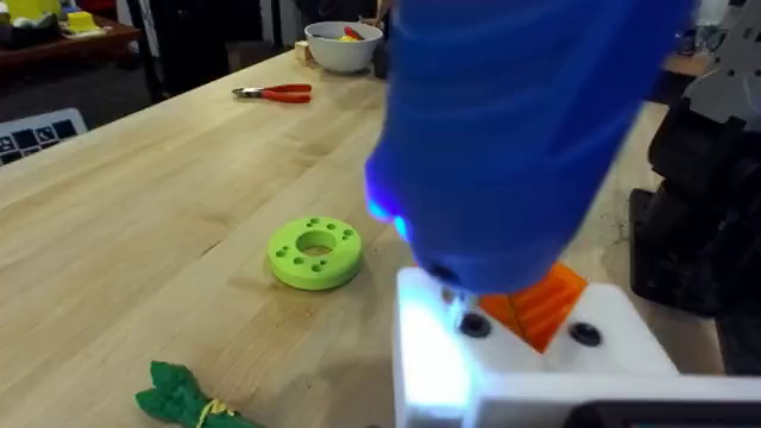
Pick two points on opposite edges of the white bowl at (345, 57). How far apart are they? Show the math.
Real size ≈ 12.4 cm
Opposite edges: (309, 46), (375, 46)
Size in pixels = 375 - 309 = 66 px
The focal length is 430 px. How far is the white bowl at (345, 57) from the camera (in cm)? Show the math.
Distance = focal length * real size / size in pixels = 430 * 12.4 / 66 = 80.8 cm
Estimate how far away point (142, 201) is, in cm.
48.2
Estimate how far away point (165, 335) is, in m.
0.341
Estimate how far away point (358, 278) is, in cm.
40.3
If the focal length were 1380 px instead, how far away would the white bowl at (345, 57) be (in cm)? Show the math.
Distance = focal length * real size / size in pixels = 1380 * 12.4 / 66 = 259.3 cm
